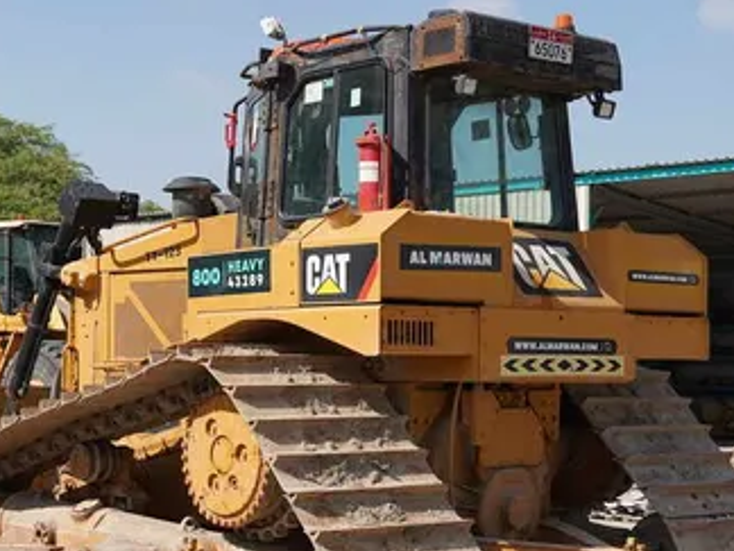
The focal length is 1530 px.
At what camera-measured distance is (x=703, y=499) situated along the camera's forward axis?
7982mm

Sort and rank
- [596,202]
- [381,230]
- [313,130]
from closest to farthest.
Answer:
1. [381,230]
2. [313,130]
3. [596,202]

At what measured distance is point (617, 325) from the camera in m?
8.25

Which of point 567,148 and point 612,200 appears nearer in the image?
point 567,148

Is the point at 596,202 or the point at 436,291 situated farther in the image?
the point at 596,202

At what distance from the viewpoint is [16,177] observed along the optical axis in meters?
50.2

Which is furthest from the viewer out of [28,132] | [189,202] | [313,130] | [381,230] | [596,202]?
[28,132]

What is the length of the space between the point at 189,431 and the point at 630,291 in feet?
8.30

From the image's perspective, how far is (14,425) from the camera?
8.67 metres

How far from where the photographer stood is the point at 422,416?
793 cm

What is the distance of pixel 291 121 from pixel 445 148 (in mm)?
897

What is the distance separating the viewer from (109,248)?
9.63m

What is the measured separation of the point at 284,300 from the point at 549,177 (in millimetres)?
2025

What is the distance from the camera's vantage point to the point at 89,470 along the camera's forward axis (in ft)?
28.8

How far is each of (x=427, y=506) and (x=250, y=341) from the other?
152cm

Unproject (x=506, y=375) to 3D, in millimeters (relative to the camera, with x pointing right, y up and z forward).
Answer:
(686, -493, 7592)

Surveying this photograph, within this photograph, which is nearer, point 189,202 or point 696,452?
point 696,452

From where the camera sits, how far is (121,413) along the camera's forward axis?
839 centimetres

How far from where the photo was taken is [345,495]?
22.0 feet

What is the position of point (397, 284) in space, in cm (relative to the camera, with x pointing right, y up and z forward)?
(14, -4, 715)

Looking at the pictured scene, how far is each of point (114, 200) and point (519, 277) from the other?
3269mm

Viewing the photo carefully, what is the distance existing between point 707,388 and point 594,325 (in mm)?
20265

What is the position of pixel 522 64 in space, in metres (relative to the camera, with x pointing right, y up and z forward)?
(0.83, 1.13, 8.30)
